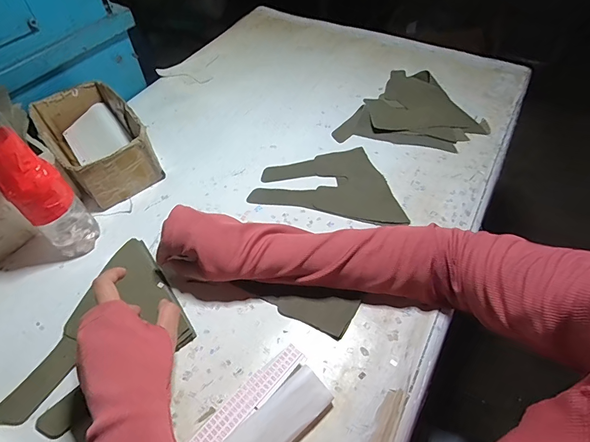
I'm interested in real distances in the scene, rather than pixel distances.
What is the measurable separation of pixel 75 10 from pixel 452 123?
59.5cm

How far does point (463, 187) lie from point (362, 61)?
1.203 ft

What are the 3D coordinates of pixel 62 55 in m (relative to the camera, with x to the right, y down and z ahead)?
(-0.343, -0.243, 0.544)

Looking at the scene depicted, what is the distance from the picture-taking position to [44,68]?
526mm

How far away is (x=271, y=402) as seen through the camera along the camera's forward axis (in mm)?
342

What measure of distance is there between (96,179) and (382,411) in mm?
427

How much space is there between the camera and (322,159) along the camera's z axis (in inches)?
22.02

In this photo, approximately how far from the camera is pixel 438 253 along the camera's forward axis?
37.3 cm

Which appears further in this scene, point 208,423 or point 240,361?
point 240,361

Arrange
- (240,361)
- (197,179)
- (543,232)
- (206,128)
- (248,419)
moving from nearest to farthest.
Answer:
(248,419) → (240,361) → (197,179) → (206,128) → (543,232)

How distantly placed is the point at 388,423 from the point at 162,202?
1.281ft

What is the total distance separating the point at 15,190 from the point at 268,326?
295 mm

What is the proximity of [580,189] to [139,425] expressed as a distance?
1.584 metres

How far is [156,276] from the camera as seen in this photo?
43.6 centimetres

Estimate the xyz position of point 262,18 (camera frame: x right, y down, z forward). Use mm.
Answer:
(-77, -473, 859)

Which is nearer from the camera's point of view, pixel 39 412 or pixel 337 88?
pixel 39 412

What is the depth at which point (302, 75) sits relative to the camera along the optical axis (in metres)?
0.691

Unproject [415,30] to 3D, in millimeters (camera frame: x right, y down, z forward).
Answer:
(595, -938, 1815)

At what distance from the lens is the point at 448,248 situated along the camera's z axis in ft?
1.220

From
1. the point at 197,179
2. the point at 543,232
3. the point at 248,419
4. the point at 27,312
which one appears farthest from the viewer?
the point at 543,232

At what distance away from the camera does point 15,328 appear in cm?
40.9

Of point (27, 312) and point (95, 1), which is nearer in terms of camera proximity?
point (27, 312)

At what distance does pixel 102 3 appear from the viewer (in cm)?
56.1
